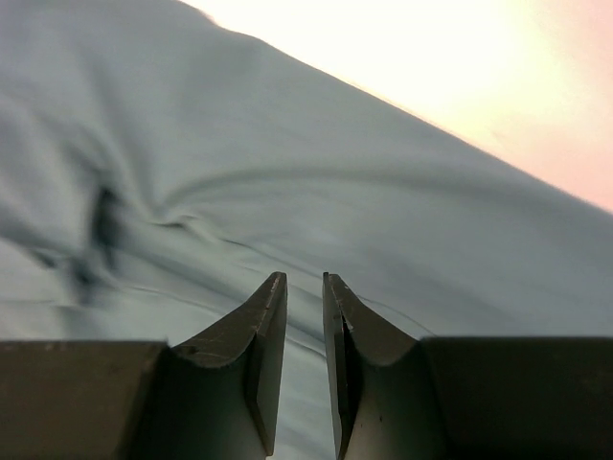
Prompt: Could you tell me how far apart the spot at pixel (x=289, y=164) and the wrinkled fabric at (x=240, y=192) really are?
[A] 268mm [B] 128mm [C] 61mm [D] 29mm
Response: [D]

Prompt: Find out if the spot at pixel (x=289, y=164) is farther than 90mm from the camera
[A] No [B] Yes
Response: [B]

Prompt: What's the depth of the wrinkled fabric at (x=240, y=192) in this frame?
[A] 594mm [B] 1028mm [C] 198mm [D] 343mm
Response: [C]

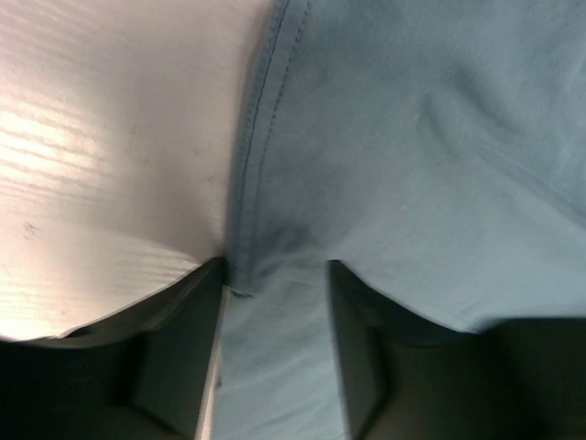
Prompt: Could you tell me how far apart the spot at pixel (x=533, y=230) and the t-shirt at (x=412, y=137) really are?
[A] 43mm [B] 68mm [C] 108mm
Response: [C]

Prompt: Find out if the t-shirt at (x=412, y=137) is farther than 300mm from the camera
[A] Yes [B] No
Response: [B]

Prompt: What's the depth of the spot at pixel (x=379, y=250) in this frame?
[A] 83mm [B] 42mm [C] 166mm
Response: [C]

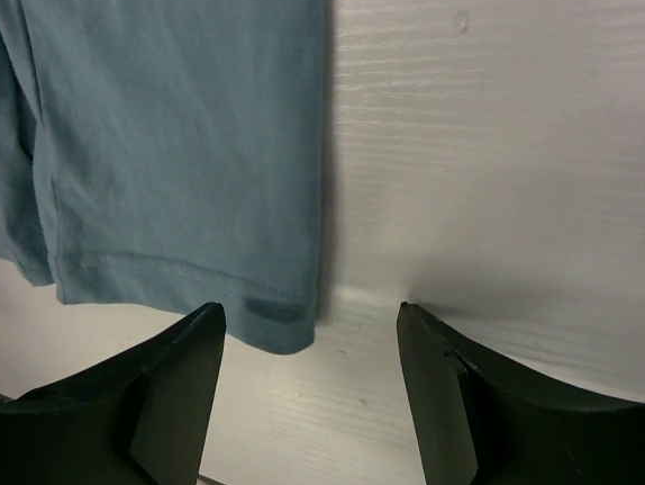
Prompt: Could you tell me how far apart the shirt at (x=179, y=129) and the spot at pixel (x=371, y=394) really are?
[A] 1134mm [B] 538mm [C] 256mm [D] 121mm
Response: [D]

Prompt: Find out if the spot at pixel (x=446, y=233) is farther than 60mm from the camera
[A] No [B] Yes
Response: [B]

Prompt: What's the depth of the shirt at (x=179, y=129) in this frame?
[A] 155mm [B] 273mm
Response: [A]

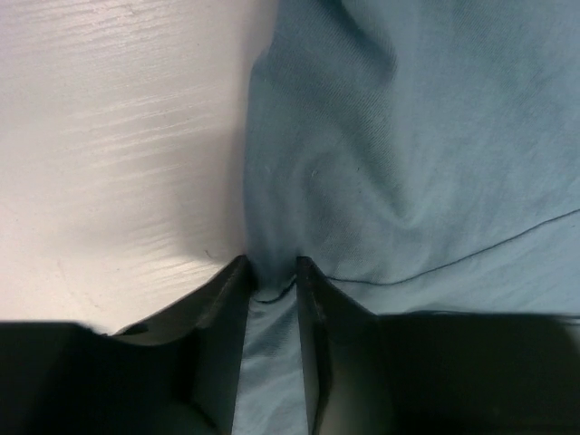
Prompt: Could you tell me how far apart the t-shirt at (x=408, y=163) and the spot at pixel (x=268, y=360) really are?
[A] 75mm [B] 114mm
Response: [B]

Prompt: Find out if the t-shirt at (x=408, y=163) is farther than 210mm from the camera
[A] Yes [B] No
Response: [B]

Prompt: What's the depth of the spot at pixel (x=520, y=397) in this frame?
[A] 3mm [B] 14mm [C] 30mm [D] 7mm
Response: [C]

